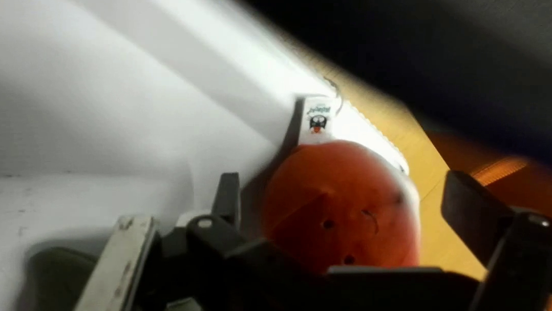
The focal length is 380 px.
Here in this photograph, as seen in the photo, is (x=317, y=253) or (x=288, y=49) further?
(x=288, y=49)

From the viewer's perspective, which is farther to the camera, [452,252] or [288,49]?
[452,252]

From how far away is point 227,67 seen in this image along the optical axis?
17.6 centimetres

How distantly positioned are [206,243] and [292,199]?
7.3cm

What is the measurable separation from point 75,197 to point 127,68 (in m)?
0.06

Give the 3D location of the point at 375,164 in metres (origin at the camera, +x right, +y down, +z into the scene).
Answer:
(0.046, 0.004, 0.174)

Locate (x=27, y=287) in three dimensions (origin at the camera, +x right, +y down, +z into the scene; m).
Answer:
(-0.116, 0.062, 0.177)

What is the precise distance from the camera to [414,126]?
439 millimetres

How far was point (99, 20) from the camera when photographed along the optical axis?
15.0 centimetres

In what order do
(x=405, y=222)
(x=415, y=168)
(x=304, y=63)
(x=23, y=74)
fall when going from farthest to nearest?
(x=415, y=168) → (x=304, y=63) → (x=405, y=222) → (x=23, y=74)

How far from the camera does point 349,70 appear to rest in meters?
0.38

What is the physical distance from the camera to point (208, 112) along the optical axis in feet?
0.59

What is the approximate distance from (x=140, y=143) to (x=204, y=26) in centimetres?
6.1

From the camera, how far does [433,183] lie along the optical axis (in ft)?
1.56

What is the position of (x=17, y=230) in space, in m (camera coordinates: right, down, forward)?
(-0.113, 0.033, 0.165)

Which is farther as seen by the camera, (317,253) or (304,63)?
(304,63)

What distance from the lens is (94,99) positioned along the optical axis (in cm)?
16.0

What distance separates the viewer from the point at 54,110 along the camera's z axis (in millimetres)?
154

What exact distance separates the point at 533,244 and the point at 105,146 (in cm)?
16.1

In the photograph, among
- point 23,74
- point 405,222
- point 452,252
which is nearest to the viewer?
point 23,74

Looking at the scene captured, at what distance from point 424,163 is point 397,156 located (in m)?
0.25

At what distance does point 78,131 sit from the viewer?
0.16 m

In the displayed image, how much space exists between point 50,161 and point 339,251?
0.13m
